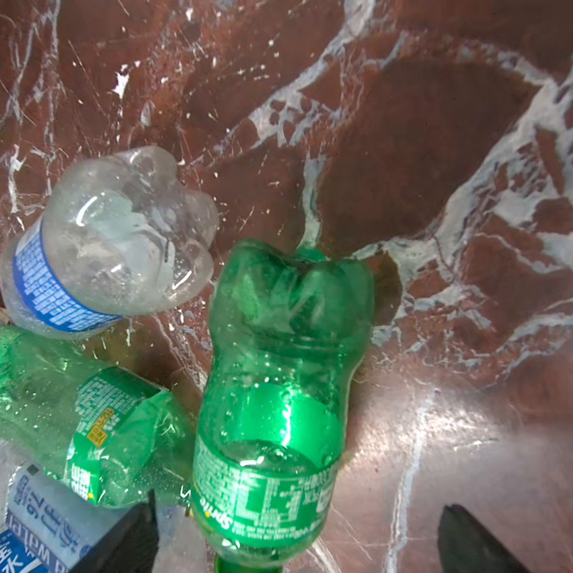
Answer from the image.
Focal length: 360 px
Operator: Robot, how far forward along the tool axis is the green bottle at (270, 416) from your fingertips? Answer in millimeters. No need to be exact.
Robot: Looking down the gripper's axis, the fingertips are behind the green bottle at (270, 416) by 33 millimetres.
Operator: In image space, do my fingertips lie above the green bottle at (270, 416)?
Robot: No.
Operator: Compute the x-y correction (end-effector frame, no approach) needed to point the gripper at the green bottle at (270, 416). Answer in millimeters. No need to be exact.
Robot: In the wrist camera view, aligning the jaws with the green bottle at (270, 416) takes a move of 7 millimetres left and 4 millimetres up.
